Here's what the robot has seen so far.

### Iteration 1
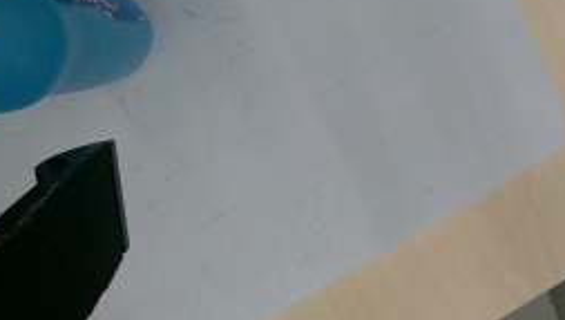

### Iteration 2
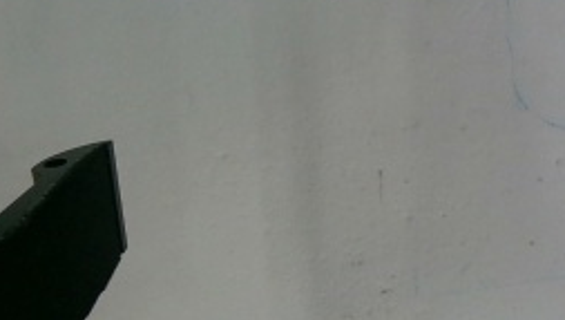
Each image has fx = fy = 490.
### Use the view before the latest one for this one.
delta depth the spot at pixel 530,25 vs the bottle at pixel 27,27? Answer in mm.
195 mm

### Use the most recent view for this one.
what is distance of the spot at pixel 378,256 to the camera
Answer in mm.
230 mm

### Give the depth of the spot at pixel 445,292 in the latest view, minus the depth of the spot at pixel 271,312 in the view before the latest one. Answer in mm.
-122 mm

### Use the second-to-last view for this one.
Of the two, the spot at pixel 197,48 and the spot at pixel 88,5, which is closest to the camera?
the spot at pixel 88,5

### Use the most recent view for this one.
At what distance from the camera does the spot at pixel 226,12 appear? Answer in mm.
204 mm

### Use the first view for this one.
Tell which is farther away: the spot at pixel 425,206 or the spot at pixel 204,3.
the spot at pixel 425,206

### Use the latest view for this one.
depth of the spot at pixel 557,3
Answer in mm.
205 mm

